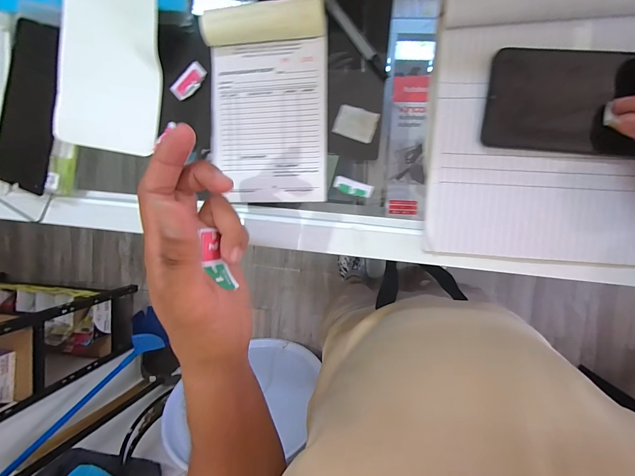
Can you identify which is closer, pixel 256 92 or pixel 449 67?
pixel 449 67

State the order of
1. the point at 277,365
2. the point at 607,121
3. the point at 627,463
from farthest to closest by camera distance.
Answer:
the point at 277,365 > the point at 607,121 > the point at 627,463

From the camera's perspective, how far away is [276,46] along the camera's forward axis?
270mm

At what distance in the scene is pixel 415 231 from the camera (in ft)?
0.874

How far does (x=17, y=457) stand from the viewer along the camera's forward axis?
0.900 metres

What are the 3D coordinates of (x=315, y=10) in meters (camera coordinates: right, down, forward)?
(-0.002, -0.190, 0.250)

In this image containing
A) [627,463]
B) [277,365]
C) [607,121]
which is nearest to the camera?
[627,463]

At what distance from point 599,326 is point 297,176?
5.045ft

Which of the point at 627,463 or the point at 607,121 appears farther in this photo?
the point at 607,121

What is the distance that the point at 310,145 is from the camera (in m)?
0.275

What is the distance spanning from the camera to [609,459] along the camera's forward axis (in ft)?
0.493

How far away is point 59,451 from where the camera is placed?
0.916 meters

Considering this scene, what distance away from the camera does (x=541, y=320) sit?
3.996 feet

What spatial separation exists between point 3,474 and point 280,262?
3.314 feet

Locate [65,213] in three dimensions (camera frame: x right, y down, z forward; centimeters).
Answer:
(-26.8, -2.6, 32.9)

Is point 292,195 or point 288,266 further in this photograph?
point 288,266

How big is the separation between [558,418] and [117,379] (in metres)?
1.339

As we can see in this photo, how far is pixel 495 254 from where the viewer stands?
0.253 m

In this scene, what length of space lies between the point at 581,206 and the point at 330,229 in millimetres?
209

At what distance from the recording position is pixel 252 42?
0.270m

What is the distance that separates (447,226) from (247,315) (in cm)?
18.6

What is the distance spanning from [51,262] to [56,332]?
1.626ft

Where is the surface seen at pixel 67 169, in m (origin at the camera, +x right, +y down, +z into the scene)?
(-0.248, -0.068, 0.306)
